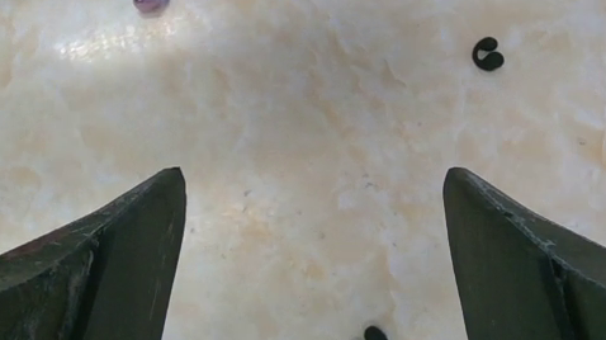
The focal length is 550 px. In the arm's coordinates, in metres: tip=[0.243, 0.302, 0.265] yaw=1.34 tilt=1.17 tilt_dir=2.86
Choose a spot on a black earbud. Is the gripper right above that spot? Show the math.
Black earbud: at (492, 61)
Spot straight below the gripper: (277, 236)
Gap right in the image ≈ 0.164 m
Gap up in the image ≈ 0.134 m
Image right, in the arm's axes = (cos(yaw), sin(yaw)) = (cos(1.34), sin(1.34)) = (0.229, 0.973)
Image up, in the arm's axes = (-sin(yaw), cos(yaw)) = (-0.973, 0.229)
Move = gap right · image right + gap up · image up = 0.164 · (0.229, 0.973) + 0.134 · (-0.973, 0.229) = (-0.093, 0.190) m
New position = tip + move = (0.243, 0.302) + (-0.093, 0.190) = (0.150, 0.492) m
Length of the move = √((-0.093)² + 0.190²) = 0.212 m
Lined up (within 0.02 m)? 0.212 ≥ 0.02, so no
